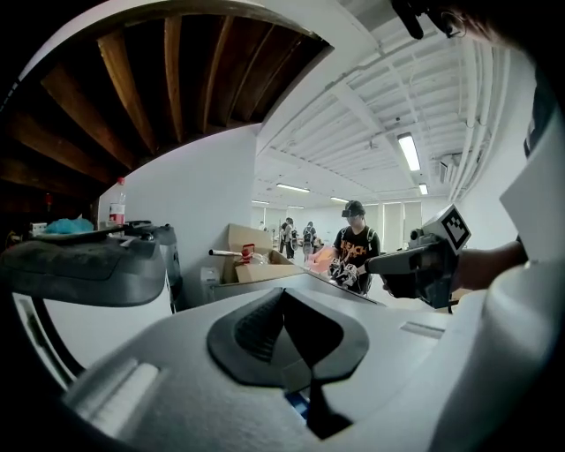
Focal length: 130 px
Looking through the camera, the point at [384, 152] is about 6.8 feet away.
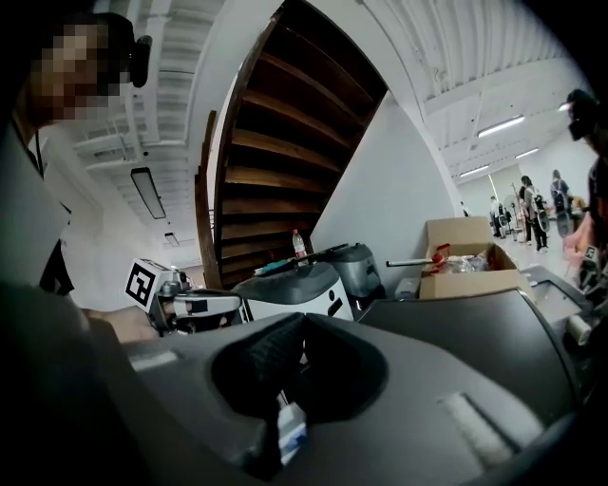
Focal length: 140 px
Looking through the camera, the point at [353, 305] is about 3.5 feet away.
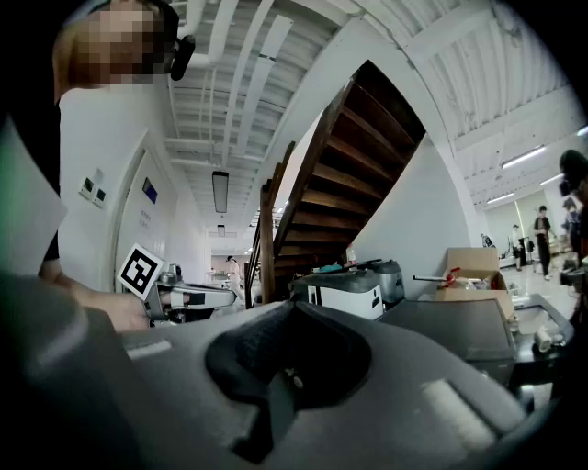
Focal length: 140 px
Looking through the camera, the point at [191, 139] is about 3.8 feet away.
